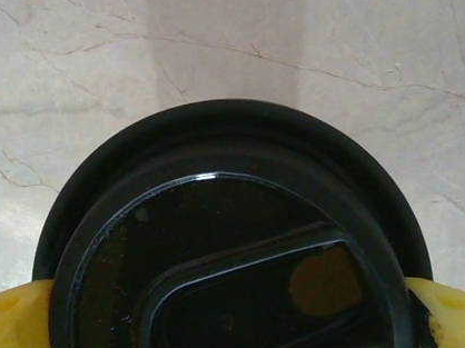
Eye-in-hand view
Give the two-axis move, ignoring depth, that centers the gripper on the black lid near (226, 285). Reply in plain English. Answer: 0.0 in left and 0.3 in up to line up with the black lid near (226, 285).
